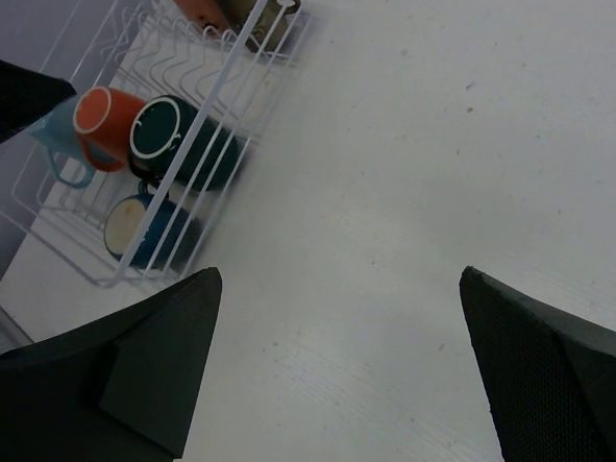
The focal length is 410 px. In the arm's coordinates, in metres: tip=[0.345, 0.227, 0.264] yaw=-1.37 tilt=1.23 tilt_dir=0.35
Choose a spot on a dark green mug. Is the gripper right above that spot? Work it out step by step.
Dark green mug: at (161, 125)
Spot straight below the gripper: (447, 318)
Offset right in the image ≈ -0.257 m
Offset up in the image ≈ 0.193 m
Image right, in the arm's axes = (cos(yaw), sin(yaw)) = (cos(-1.37), sin(-1.37)) = (0.199, -0.980)
Image up, in the arm's axes = (-sin(yaw), cos(yaw)) = (0.980, 0.199)
Move = offset right * image right + offset up * image up = -0.257 * (0.199, -0.980) + 0.193 * (0.980, 0.199) = (0.138, 0.290) m
New position = tip + move = (0.345, 0.227) + (0.138, 0.290) = (0.483, 0.517) m
Length of the move = sqrt(0.138^2 + 0.290^2) = 0.321 m
Lined up (within 0.02 m)? 0.321 >= 0.02, so no
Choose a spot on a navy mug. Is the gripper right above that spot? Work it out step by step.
Navy mug: at (126, 216)
Spot straight below the gripper: (447, 318)
Offset right in the image ≈ -0.316 m
Offset up in the image ≈ 0.110 m
Image right, in the arm's axes = (cos(yaw), sin(yaw)) = (cos(-1.37), sin(-1.37)) = (0.199, -0.980)
Image up, in the arm's axes = (-sin(yaw), cos(yaw)) = (0.980, 0.199)
Move = offset right * image right + offset up * image up = -0.316 * (0.199, -0.980) + 0.110 * (0.980, 0.199) = (0.045, 0.332) m
New position = tip + move = (0.345, 0.227) + (0.045, 0.332) = (0.390, 0.559) m
Length of the move = sqrt(0.045^2 + 0.332^2) = 0.335 m
Lined up (within 0.02 m)? 0.335 >= 0.02, so no
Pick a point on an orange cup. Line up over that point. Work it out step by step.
Orange cup: at (105, 112)
Spot straight below the gripper: (447, 318)
Offset right in the image ≈ -0.320 m
Offset up in the image ≈ 0.214 m
Image right, in the arm's axes = (cos(yaw), sin(yaw)) = (cos(-1.37), sin(-1.37)) = (0.199, -0.980)
Image up, in the arm's axes = (-sin(yaw), cos(yaw)) = (0.980, 0.199)
Move = offset right * image right + offset up * image up = -0.320 * (0.199, -0.980) + 0.214 * (0.980, 0.199) = (0.146, 0.356) m
New position = tip + move = (0.345, 0.227) + (0.146, 0.356) = (0.491, 0.583) m
Length of the move = sqrt(0.146^2 + 0.356^2) = 0.385 m
Already lined up (within 0.02 m)? 0.385 >= 0.02, so no
